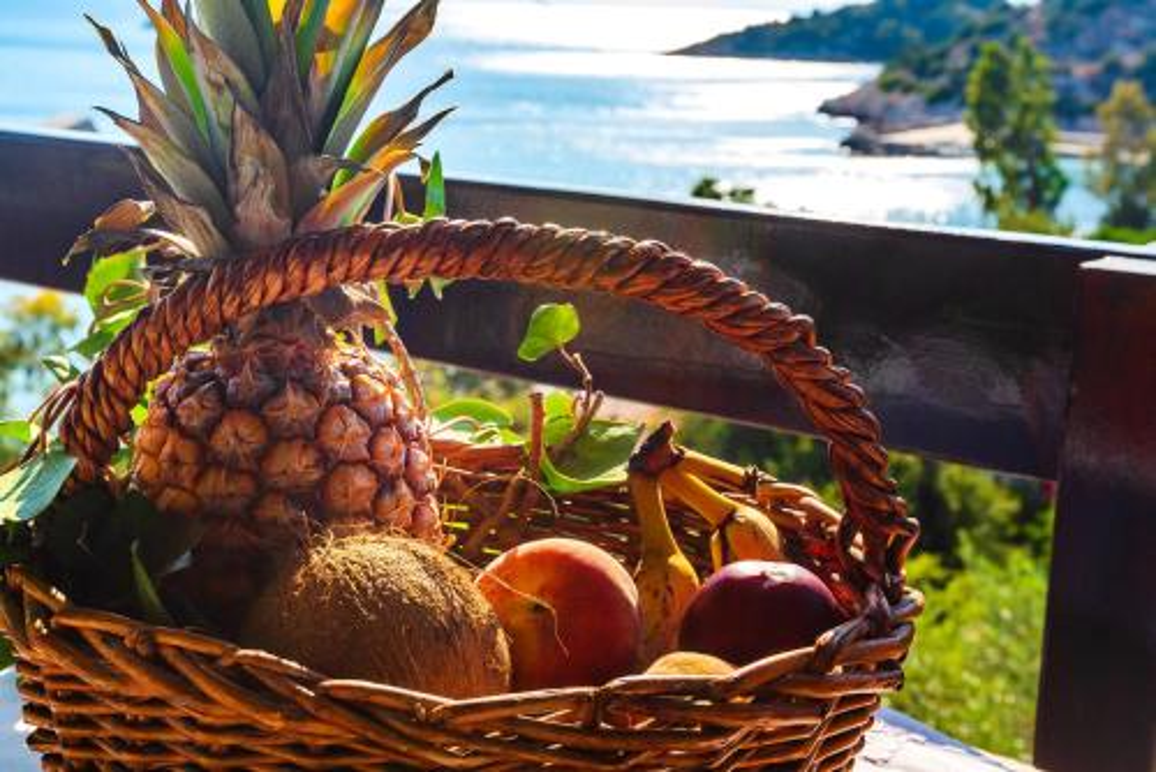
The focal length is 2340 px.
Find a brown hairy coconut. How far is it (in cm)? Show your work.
Location: (382, 618)
Endpoints: (262, 590), (507, 648)
Apparent size = √((507 - 262)² + (648 - 590)²) = 252 px
True size ≈ 10.3 cm
Distance from the camera = focal length × true size / apparent size = 2340 × 10.3 / 252 = 95.6 cm
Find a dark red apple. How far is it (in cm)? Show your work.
Location: (757, 611)
Endpoints: (683, 625), (833, 597)
Apparent size = √((833 - 683)² + (625 - 597)²) = 153 px
True size ≈ 6.8 cm
Distance from the camera = focal length × true size / apparent size = 2340 × 6.8 / 153 = 104.0 cm
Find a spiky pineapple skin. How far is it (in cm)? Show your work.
Location: (285, 444)
Endpoints: (139, 431), (428, 458)
Apparent size = √((428 - 139)² + (458 - 431)²) = 290 px
True size ≈ 13.5 cm
Distance from the camera = focal length × true size / apparent size = 2340 × 13.5 / 290 = 108.9 cm
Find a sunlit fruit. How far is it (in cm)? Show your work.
Location: (565, 613)
Endpoints: (505, 553), (625, 673)
Apparent size = √((625 - 505)² + (673 - 553)²) = 170 px
True size ≈ 7.7 cm
Distance from the camera = focal length × true size / apparent size = 2340 × 7.7 / 170 = 106.0 cm
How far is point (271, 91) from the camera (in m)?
1.109
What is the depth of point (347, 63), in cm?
114.7
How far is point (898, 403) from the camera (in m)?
1.485
